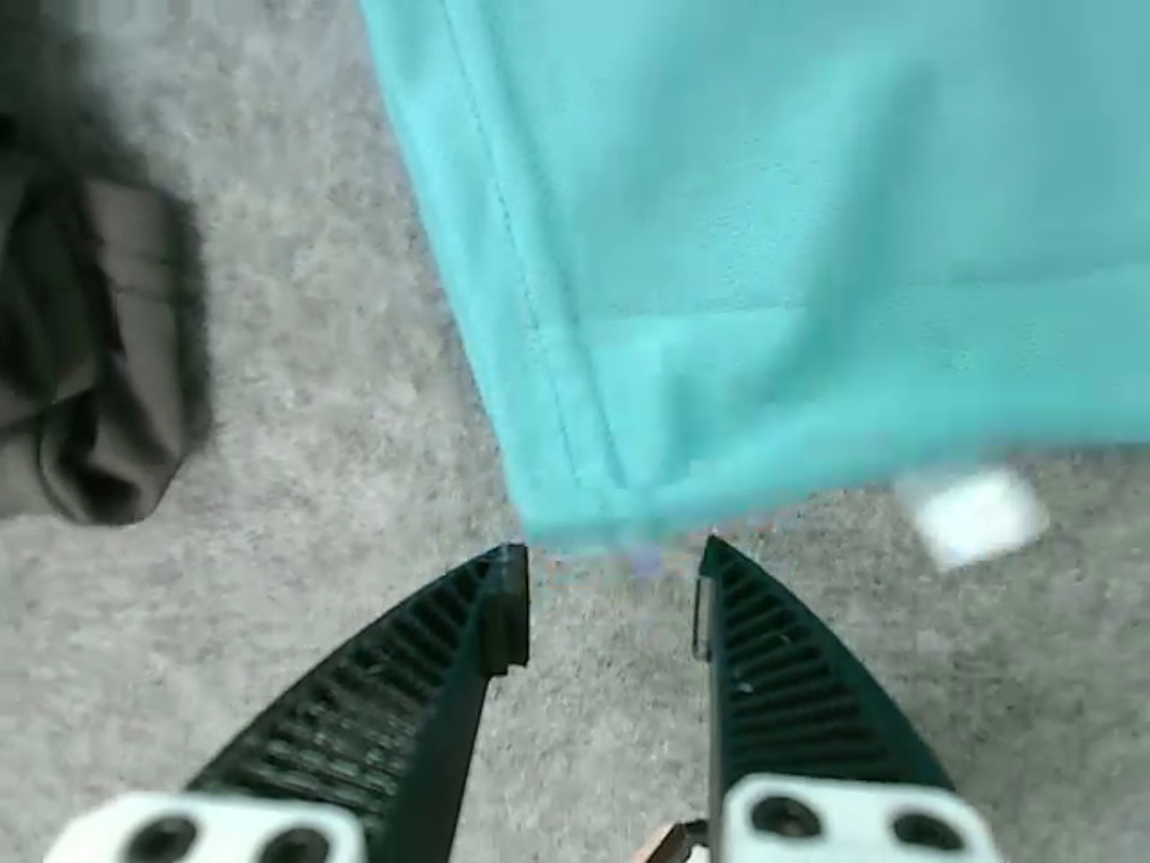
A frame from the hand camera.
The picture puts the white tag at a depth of 16cm.
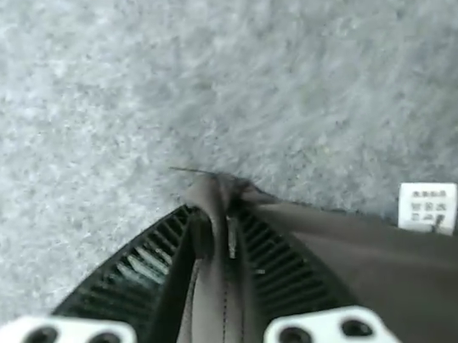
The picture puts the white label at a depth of 12cm.
